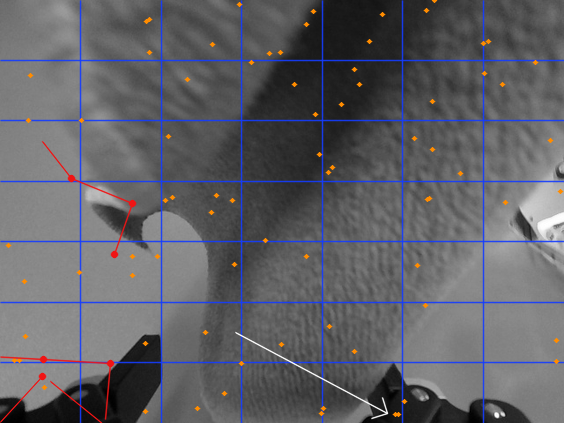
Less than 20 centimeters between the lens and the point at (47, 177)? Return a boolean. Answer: False
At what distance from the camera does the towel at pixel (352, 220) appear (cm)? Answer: 9.4
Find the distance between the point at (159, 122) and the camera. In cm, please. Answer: 12.4
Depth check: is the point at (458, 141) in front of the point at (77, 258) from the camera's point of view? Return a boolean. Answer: True
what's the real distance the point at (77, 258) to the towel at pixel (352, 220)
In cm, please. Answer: 26.7
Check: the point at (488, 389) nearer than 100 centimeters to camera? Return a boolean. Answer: True
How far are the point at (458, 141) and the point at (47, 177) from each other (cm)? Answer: 33.6
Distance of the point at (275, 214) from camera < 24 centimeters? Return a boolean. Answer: True
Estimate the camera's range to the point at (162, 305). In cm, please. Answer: 29.1
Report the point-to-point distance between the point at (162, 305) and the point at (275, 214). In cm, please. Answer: 21.7
